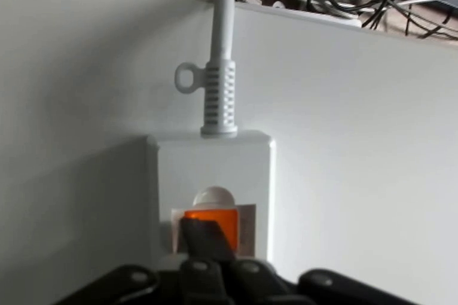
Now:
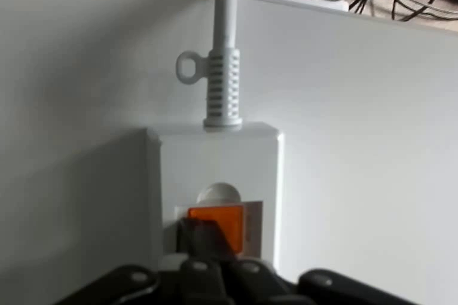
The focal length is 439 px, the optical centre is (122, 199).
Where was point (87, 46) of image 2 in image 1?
[91, 56]
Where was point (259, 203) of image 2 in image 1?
[252, 206]
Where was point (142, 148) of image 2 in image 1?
[142, 154]
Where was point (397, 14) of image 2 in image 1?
[410, 33]
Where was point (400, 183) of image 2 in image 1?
[397, 194]
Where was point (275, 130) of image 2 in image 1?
[268, 137]
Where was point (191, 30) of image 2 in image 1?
[190, 41]
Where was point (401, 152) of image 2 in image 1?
[398, 163]
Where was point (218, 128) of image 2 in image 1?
[214, 136]
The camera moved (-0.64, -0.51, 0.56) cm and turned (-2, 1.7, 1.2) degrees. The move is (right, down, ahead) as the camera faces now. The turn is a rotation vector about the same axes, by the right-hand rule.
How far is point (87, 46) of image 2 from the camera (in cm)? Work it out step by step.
In image 1: (91, 56)
Lens distortion: small
With the camera's turn undone = (91, 56) rotated by (2, -1.7, -1.2) degrees = (74, 39)
Disparity in x = 74 − 87 = -13 px
Pixels from centre = 74 − 122 = -48 px
Depth = (focal length × move right − pixels from centre × move ahead) ÷ disparity = (439 × (-0.64) − (-48) × 0.56) ÷ (-13) = (-280.96 − (-26.88)) ÷ (-13) = -254.08 ÷ (-13) = 19.5 cm
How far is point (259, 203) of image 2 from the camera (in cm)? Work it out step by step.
In image 1: (252, 206)
Lens distortion: small
With the camera's turn undone = (252, 206) rotated by (2, -1.7, -1.2) degrees = (238, 188)
Disparity in x = 238 − 259 = -21 px
Pixels from centre = 238 − 122 = 116 px
Depth = (focal length × move right − pixels from centre × move ahead) ÷ disparity = (439 × (-0.64) − 116 × 0.56) ÷ (-21) = (-280.96 − 64.96) ÷ (-21) = -345.92 ÷ (-21) = 16.5 cm
